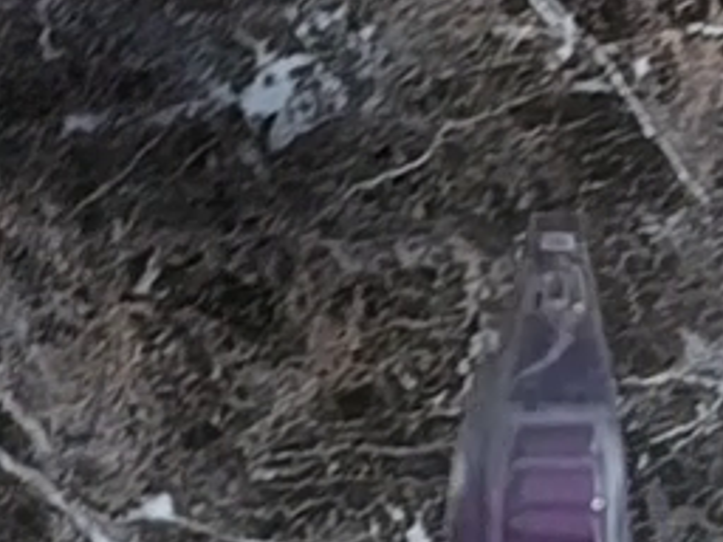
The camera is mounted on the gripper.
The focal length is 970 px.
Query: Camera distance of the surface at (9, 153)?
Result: Roughly 21.6 cm from the viewpoint.
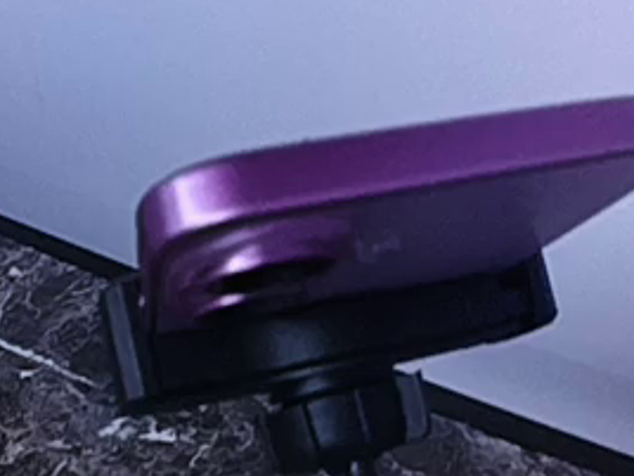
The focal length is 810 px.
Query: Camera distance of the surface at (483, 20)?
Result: Roughly 33.5 cm from the viewpoint.
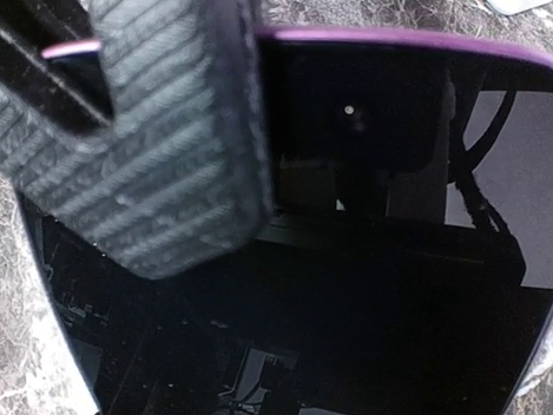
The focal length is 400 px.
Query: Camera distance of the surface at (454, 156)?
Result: Roughly 4.8 cm from the viewpoint.
